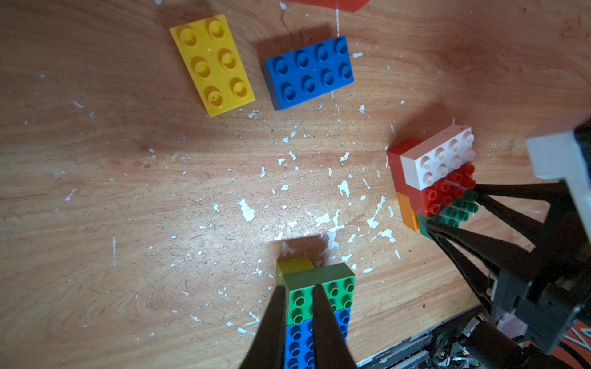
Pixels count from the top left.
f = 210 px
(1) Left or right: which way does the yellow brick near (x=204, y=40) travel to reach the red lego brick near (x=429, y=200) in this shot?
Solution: right
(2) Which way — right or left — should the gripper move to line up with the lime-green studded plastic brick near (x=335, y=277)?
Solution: right
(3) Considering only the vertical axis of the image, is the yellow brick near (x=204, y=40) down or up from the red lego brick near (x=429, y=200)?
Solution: up
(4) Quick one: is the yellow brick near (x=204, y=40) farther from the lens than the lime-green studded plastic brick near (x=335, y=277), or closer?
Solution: closer
